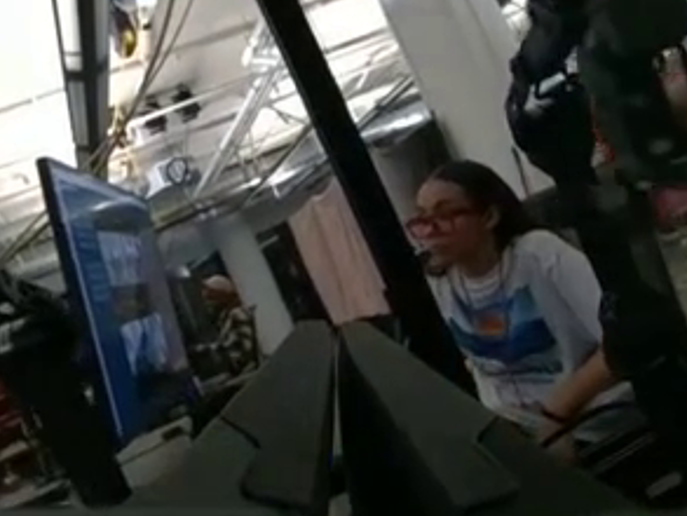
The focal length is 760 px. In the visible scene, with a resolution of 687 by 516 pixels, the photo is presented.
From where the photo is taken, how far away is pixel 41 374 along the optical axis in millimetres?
699

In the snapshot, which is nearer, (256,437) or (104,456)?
(256,437)

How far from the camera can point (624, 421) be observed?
900 millimetres

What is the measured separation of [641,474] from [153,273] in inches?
35.48

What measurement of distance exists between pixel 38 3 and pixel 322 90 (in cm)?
295.9

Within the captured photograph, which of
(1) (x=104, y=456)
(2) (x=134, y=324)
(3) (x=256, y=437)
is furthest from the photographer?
(2) (x=134, y=324)

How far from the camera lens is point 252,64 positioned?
15.646 feet

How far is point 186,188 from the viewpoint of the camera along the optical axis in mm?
4856

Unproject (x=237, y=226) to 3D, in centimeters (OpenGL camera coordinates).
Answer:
(-70.3, 20.9, -491.4)

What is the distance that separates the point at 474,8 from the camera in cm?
350.7

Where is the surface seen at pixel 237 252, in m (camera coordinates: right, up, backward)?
(-0.695, 0.041, -4.859)

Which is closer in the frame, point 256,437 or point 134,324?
point 256,437

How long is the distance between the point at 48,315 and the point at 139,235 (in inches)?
27.87

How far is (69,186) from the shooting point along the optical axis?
1.113 m

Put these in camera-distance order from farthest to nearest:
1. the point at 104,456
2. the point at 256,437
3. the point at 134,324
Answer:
the point at 134,324, the point at 104,456, the point at 256,437

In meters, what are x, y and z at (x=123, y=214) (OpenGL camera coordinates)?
(-0.402, 0.079, -1.340)

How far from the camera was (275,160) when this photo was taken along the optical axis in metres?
5.032

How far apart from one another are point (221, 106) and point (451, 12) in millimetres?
1920

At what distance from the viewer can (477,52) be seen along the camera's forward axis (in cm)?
349.5

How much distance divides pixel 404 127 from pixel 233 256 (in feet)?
4.460

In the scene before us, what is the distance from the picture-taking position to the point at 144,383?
45.26 inches

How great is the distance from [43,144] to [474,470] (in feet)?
15.572
